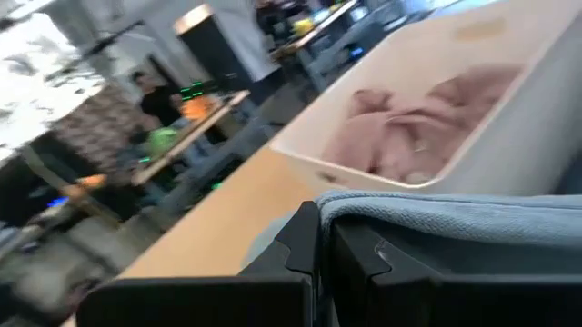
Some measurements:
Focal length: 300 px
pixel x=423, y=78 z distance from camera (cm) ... 60.6
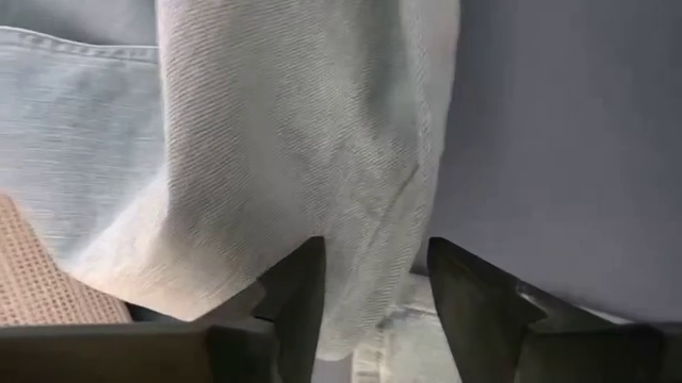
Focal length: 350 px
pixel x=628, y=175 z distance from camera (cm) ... 12.3
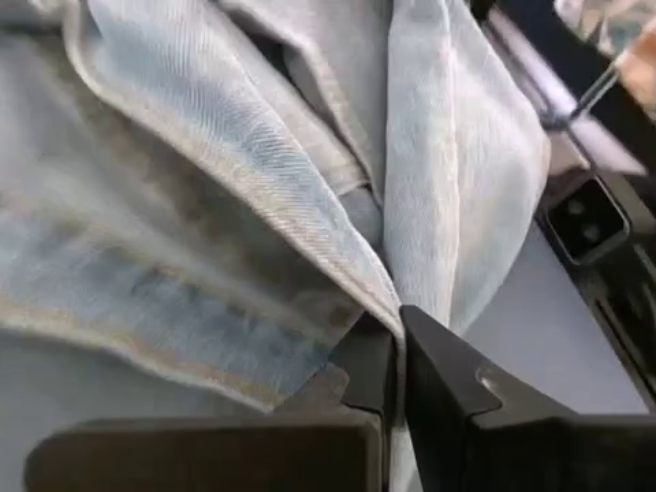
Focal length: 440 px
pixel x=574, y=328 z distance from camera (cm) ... 24.3
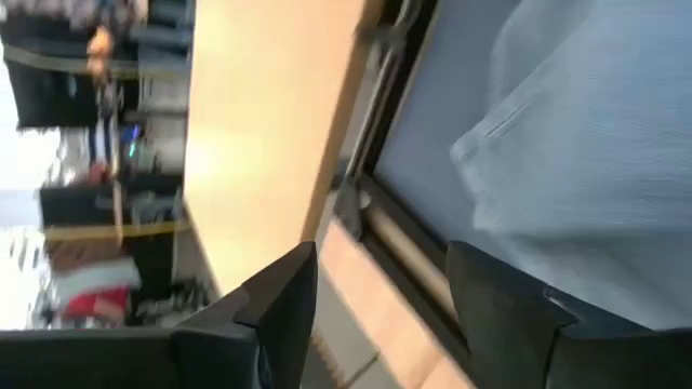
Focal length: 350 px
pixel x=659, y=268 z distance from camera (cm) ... 20.8
